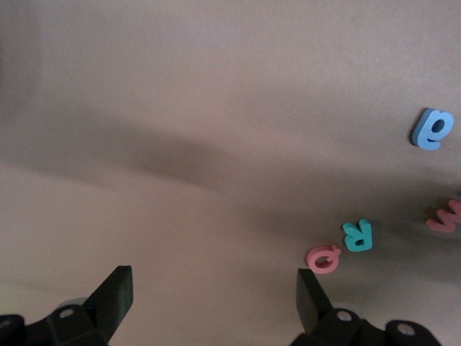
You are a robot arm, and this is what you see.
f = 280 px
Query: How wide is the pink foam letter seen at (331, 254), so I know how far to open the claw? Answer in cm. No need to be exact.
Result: 3 cm
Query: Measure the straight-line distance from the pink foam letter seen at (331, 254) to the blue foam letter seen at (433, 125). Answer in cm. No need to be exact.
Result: 15 cm
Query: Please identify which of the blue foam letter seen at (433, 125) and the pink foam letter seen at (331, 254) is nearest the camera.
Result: the blue foam letter
